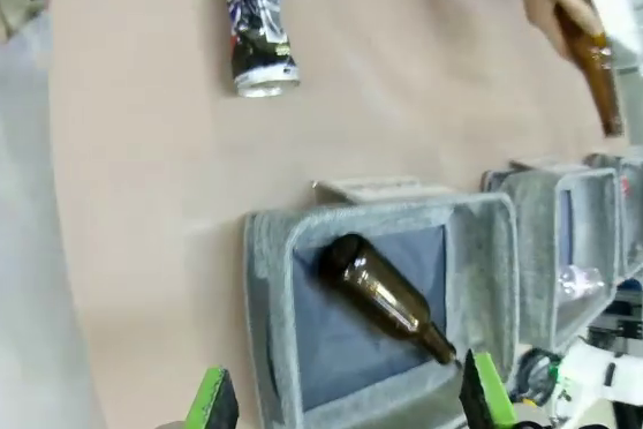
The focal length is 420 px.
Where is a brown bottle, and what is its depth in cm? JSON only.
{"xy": [385, 300], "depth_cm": 36.7}
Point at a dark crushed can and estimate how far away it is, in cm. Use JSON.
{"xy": [256, 34], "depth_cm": 30.5}
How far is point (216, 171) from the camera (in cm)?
34.7
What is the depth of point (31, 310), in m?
1.007
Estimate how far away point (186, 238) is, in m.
0.339
